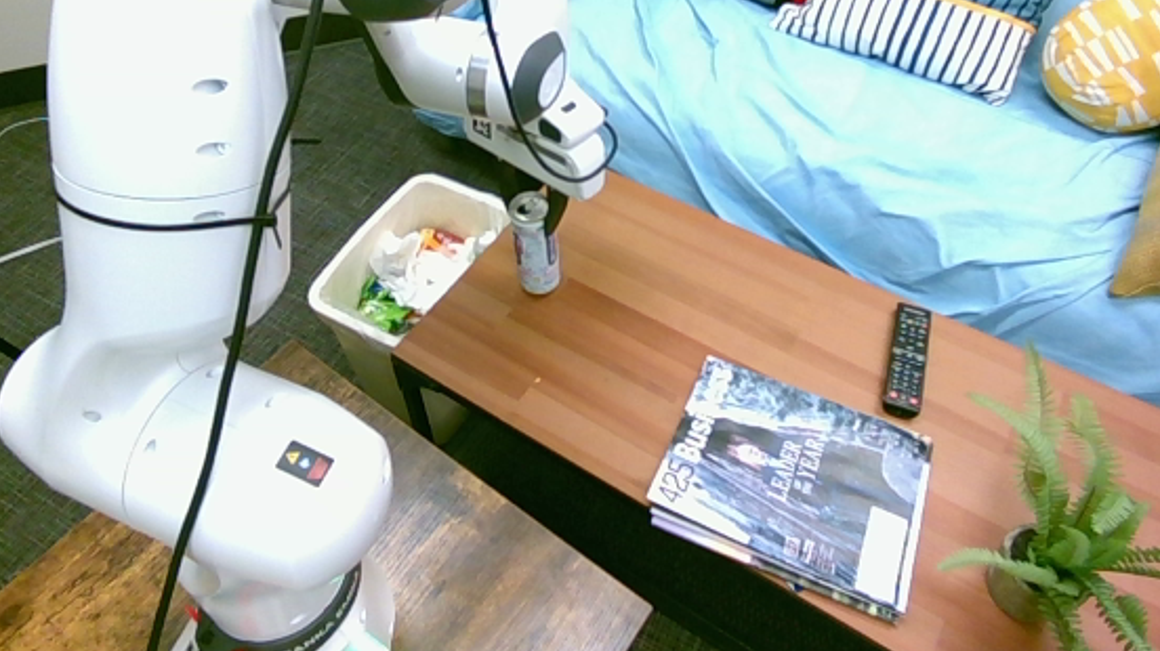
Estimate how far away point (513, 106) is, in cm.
79.5
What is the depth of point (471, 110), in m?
0.817
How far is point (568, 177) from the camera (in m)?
0.946
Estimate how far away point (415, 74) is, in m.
0.807
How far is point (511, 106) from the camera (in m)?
0.795
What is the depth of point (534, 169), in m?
0.983
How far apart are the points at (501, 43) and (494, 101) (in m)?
0.056
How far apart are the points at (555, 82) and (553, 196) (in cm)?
19.8
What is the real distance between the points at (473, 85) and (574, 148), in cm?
16.1
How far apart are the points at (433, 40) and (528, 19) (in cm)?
9.4
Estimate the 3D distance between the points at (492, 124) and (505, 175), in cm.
7.6
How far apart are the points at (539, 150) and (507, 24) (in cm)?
19.4
